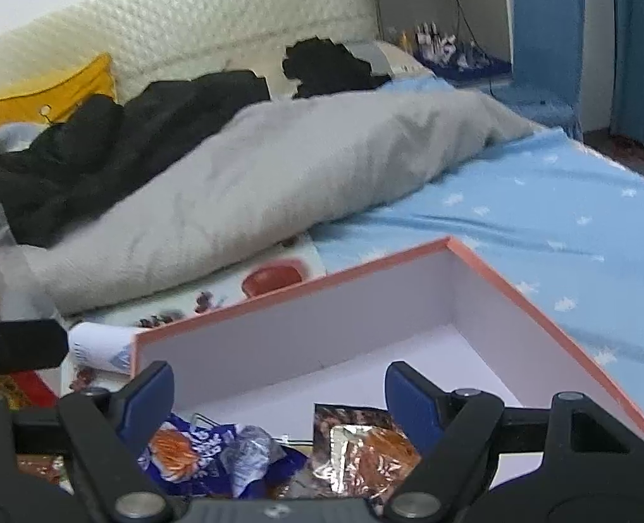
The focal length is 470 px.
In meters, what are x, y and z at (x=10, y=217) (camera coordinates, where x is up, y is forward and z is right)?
(0.081, 0.720, -0.569)

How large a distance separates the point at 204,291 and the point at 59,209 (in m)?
0.308

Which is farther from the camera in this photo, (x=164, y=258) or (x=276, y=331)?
(x=164, y=258)

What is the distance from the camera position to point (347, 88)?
1.373 metres

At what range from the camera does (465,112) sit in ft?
2.666

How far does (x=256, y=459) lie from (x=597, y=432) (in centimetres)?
31.3

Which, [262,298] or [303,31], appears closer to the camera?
[262,298]

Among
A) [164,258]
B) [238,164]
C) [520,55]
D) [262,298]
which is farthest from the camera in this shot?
[520,55]

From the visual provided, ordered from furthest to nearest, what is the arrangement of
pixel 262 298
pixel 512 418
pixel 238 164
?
pixel 238 164
pixel 262 298
pixel 512 418

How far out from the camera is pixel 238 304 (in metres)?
0.435

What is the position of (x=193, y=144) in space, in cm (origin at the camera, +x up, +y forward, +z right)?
(22.7, 86.0, -24.6)

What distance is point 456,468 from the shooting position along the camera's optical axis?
0.066m

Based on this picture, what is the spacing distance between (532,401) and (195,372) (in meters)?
0.329

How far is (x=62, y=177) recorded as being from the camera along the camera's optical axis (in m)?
0.789

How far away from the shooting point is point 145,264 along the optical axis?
0.632 metres

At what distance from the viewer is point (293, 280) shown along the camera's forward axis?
0.638m

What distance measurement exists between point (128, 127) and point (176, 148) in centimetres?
14.6

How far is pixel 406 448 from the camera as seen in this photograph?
32.3 centimetres

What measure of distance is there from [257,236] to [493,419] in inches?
23.56

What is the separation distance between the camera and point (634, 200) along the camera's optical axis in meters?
0.673

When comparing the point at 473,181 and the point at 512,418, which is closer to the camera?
the point at 512,418

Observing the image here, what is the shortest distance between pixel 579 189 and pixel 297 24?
1.477 meters

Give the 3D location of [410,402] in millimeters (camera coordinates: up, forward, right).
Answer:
(-34, 110, 22)
